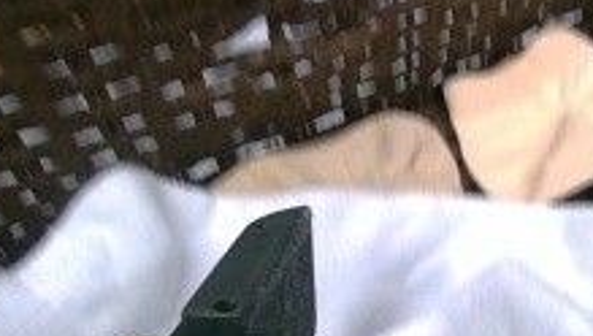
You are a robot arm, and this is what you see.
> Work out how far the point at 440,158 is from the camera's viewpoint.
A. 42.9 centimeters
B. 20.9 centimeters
B
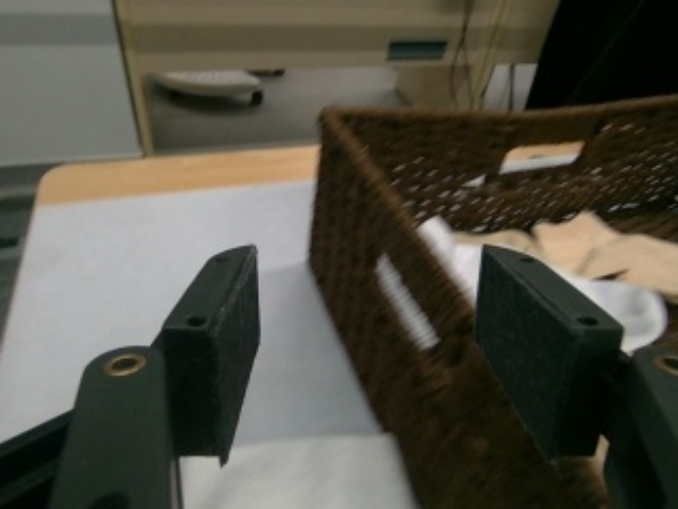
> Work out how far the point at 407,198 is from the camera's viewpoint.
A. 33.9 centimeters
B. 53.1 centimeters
A
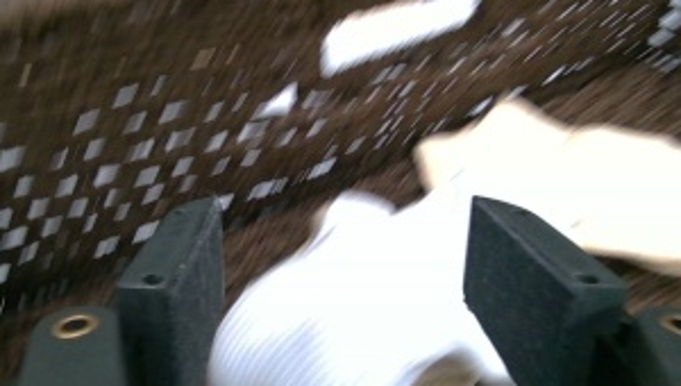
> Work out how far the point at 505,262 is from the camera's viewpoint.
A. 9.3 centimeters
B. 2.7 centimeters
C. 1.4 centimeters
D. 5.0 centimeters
A
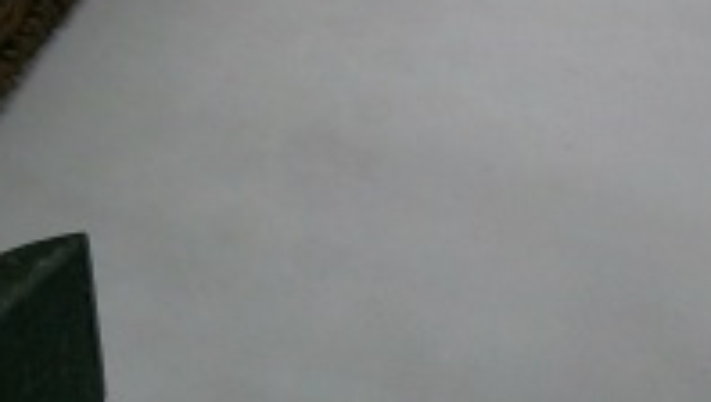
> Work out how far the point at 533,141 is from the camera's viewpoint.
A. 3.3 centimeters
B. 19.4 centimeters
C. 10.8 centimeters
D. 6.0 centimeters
B
